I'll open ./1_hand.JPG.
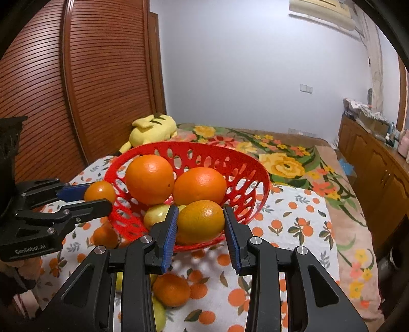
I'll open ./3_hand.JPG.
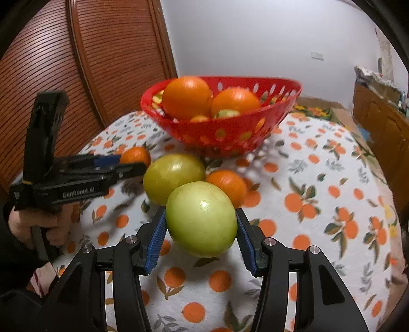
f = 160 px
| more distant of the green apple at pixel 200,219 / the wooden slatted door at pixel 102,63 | The wooden slatted door. |
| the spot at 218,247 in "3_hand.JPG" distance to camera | 8.7 cm. |
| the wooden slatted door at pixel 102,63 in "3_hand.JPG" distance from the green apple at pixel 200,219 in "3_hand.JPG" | 99.1 cm. |
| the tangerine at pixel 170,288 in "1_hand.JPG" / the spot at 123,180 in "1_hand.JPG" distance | 19.1 cm. |
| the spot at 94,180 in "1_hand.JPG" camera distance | 37.8 cm. |
